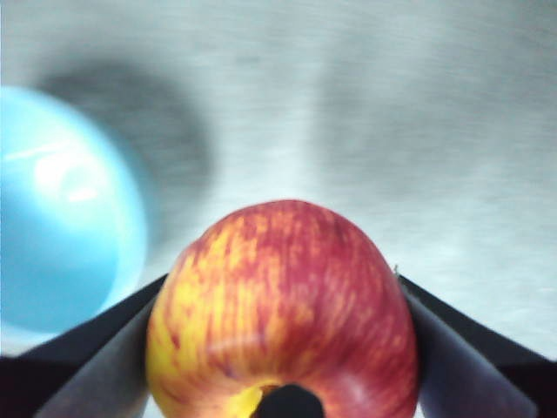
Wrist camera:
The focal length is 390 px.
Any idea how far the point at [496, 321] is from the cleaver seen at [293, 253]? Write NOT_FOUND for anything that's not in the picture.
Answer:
NOT_FOUND
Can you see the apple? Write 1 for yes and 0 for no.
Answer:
1
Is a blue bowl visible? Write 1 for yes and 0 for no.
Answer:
1
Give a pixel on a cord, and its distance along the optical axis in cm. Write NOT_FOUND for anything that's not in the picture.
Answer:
NOT_FOUND
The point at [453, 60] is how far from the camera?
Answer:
The depth at the point at [453, 60] is 19.2 cm.
